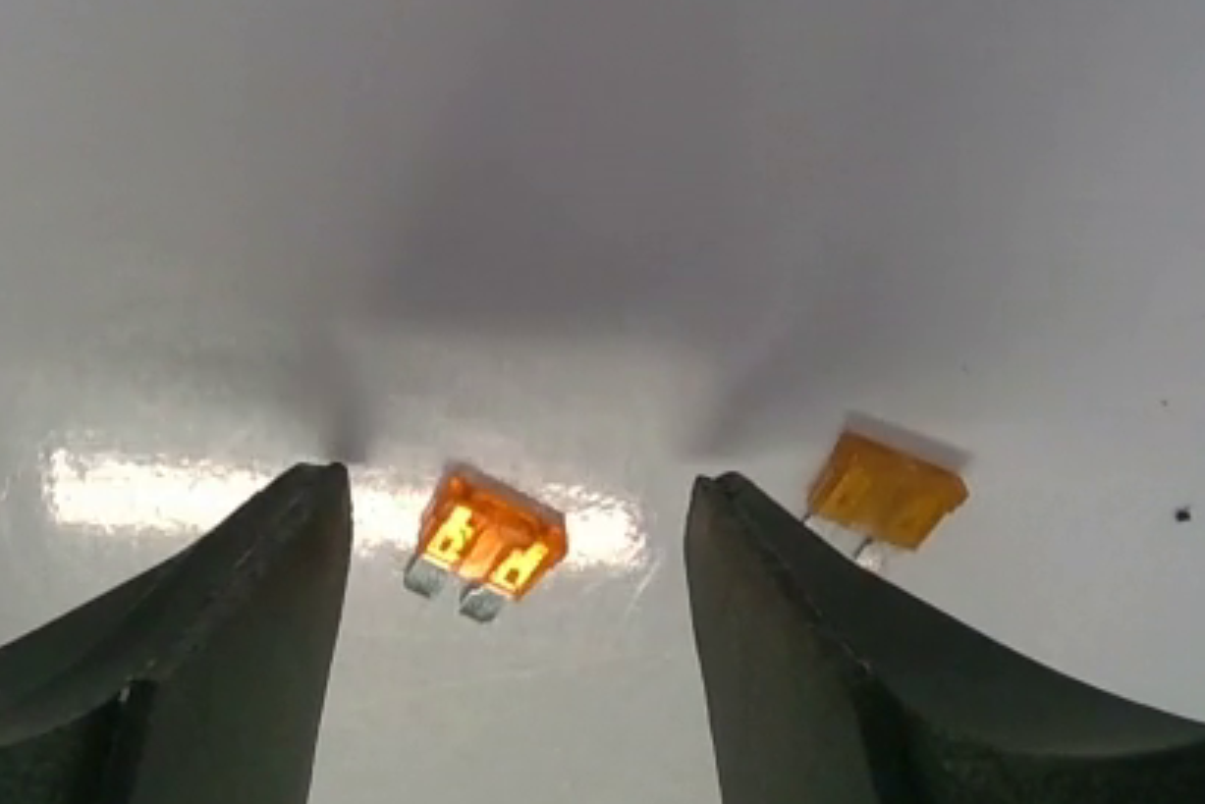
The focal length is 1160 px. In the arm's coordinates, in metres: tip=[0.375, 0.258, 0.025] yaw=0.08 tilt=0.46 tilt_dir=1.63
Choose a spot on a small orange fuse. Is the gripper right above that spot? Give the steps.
Small orange fuse: at (493, 540)
Spot straight below the gripper: (497, 456)
Gap right in the picture ≈ -0.001 m
Gap up in the picture ≈ -0.013 m
Picture right, in the arm's axes = (cos(yaw), sin(yaw)) = (cos(0.08), sin(0.08)) = (0.997, 0.080)
Picture up, in the arm's axes = (-sin(yaw), cos(yaw)) = (-0.080, 0.997)
Move = gap right · picture right + gap up · picture up = -0.001 · (0.997, 0.080) + (-0.013) · (-0.080, 0.997) = (0.000, -0.013) m
New position = tip + move = (0.375, 0.258) + (0.000, -0.013) = (0.375, 0.245) m
Length of the move = √(0.000² + (-0.013)²) = 0.013 m
Lined up (within 0.02 m)? 0.013 < 0.02, so yes
